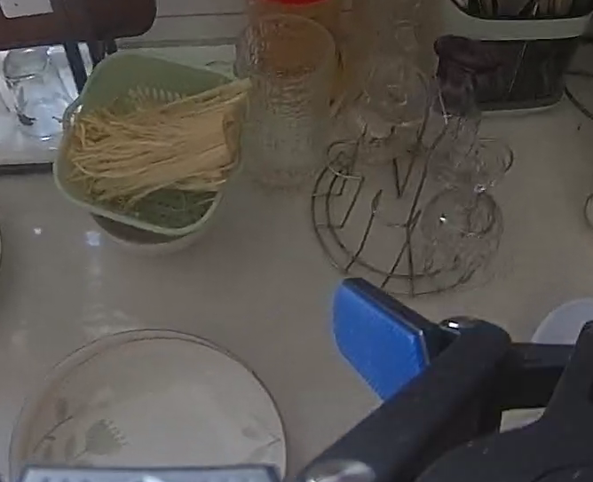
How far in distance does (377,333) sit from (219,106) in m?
0.36

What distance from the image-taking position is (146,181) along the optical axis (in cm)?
47.9

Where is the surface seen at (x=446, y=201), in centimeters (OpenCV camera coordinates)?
(11.7, -2.8, 50.5)

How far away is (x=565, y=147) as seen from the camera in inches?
25.55

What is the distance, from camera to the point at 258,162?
58.0 cm

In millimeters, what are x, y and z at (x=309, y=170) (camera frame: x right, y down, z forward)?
(12, -63, 597)

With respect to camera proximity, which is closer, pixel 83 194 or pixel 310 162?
pixel 83 194

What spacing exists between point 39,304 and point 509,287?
40.9 cm

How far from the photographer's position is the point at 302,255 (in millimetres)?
575

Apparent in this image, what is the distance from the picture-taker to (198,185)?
1.532 ft

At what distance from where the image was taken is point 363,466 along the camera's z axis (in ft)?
0.21

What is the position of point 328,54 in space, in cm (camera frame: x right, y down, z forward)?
(2.9, -14.8, 51.6)

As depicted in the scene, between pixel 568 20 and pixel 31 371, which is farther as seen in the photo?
pixel 568 20

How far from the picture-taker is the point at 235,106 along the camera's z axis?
45.9 centimetres

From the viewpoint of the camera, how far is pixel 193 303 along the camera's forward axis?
1.788 feet

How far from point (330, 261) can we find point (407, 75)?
0.17 m

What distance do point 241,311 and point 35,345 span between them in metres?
0.17

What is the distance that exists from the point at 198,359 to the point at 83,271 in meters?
0.14

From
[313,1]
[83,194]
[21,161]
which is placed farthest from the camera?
[21,161]

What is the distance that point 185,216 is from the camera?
48.3 cm

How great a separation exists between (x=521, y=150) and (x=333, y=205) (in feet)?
0.70

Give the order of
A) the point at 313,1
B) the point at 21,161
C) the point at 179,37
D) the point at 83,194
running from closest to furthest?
1. the point at 83,194
2. the point at 313,1
3. the point at 21,161
4. the point at 179,37

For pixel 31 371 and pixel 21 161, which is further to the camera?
pixel 21 161
